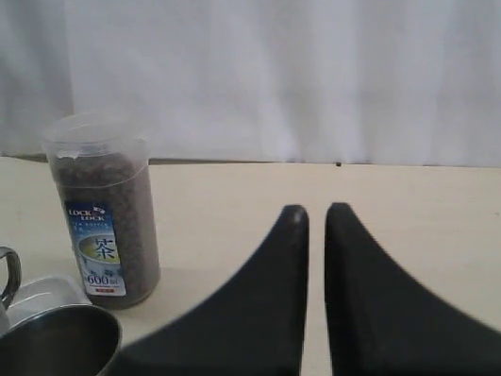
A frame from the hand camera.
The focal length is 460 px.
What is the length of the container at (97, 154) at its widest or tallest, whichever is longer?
Maybe 18 centimeters.
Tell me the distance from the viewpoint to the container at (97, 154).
Close to 38 centimeters.
